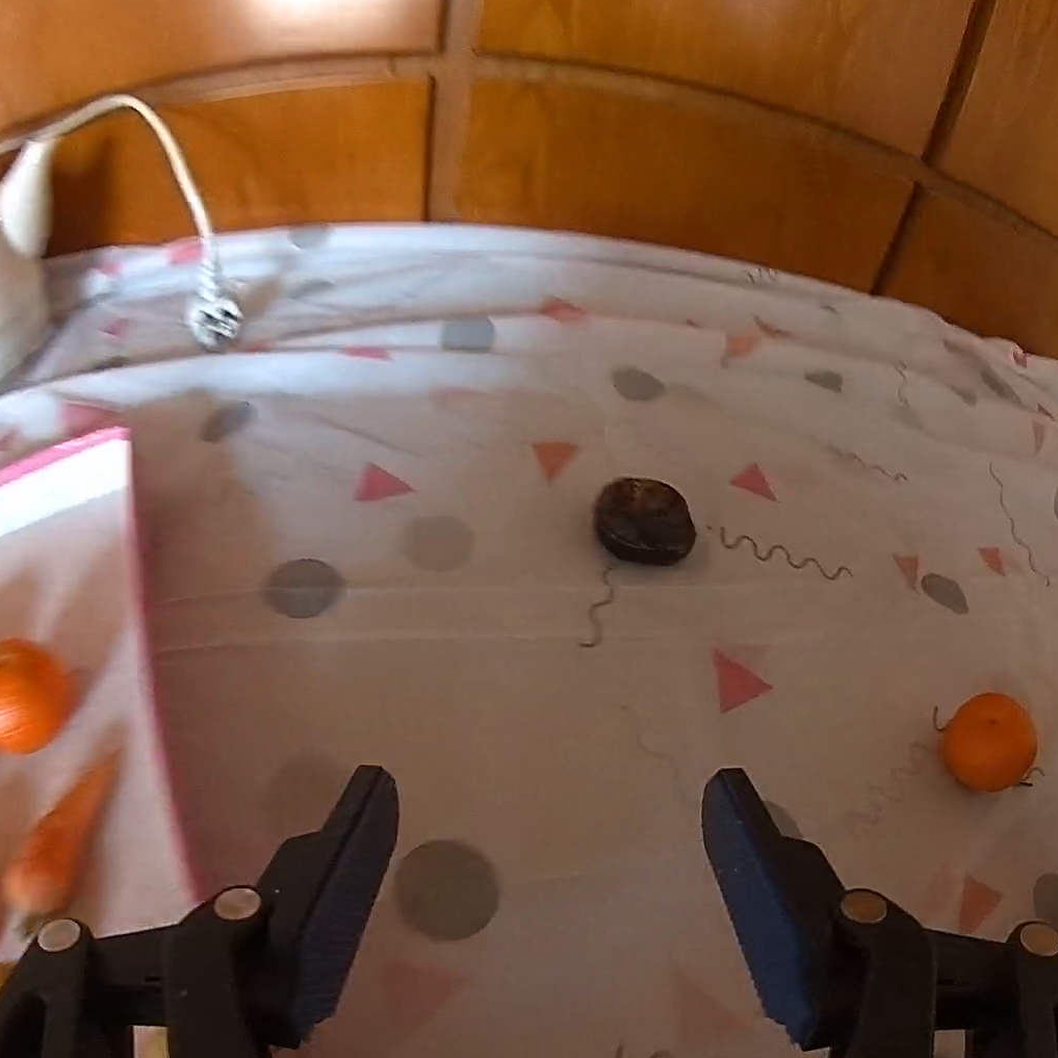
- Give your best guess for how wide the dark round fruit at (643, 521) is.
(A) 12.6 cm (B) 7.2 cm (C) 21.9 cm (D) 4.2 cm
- D
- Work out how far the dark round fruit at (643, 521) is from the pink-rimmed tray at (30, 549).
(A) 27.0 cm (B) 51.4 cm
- A
